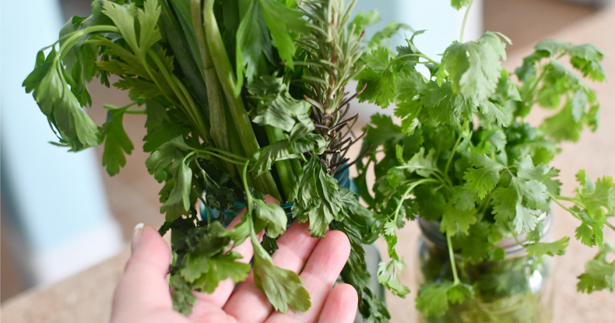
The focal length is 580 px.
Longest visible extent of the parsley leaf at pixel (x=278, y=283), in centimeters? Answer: Somewhere around 4.3 cm.
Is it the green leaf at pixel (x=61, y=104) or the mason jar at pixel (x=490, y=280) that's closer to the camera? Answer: The green leaf is nearer the lens.
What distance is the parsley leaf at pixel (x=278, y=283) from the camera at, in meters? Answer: Roughly 0.291 m.
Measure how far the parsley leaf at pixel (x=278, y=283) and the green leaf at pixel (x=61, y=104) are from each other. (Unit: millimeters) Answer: Best guess: 136 mm.
